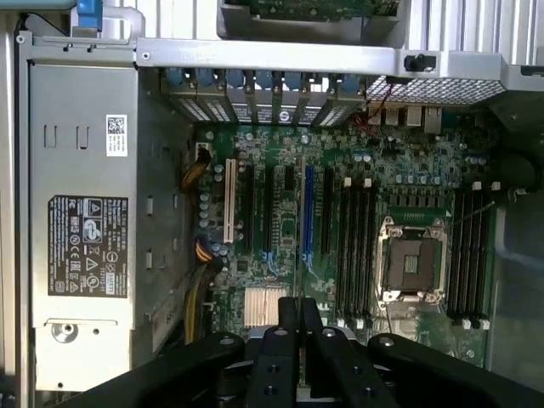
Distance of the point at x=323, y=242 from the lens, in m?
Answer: Around 0.353 m
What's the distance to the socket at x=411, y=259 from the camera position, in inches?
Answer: Around 14.0 in
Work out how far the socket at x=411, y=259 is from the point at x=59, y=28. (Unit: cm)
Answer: Around 45.7 cm
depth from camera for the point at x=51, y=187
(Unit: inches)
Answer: Around 8.1 in
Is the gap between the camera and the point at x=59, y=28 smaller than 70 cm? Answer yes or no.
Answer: Yes
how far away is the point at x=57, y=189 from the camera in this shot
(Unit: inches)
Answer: Around 8.1 in
